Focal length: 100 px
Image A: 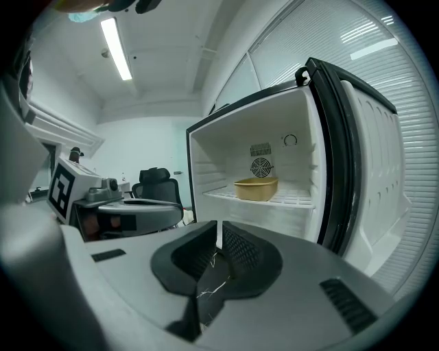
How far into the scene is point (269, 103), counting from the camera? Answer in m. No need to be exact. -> The camera is 0.19m from point (269, 103).
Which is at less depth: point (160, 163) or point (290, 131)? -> Point (290, 131) is closer.
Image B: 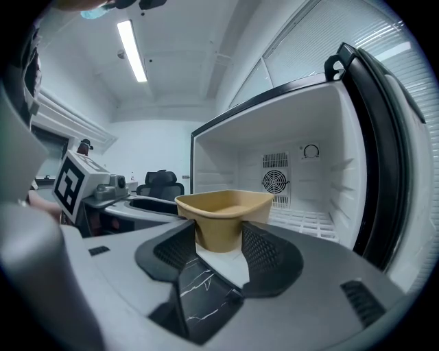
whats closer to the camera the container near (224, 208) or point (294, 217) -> The container near (224, 208) is closer to the camera.
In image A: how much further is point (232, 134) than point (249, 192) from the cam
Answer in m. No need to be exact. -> Point (232, 134) is 0.12m farther back.
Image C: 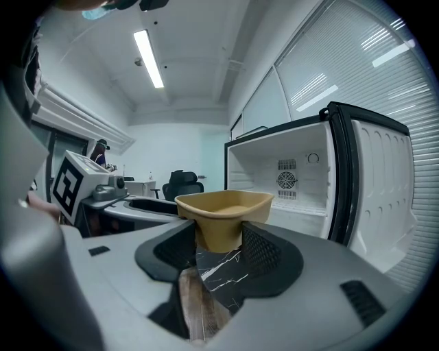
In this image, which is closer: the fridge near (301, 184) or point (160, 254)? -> Should be point (160, 254).
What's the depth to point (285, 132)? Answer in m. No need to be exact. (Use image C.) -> The camera is 0.26m from point (285, 132).
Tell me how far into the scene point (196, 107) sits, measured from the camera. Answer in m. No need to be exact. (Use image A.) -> It's roughly 2.56m from the lens.
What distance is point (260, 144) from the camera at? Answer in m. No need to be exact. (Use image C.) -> 0.38m from the camera.
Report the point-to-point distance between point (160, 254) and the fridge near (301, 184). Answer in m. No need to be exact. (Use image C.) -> Somewhere around 0.52m.
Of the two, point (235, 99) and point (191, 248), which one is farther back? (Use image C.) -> Point (235, 99) is further.
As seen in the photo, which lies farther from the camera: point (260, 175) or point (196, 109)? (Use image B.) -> Farther: point (196, 109)
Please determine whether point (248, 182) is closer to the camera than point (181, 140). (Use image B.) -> yes
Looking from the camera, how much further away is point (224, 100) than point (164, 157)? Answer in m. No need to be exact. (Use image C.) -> It's 0.39m farther away.
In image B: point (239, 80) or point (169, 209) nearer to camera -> Point (169, 209).
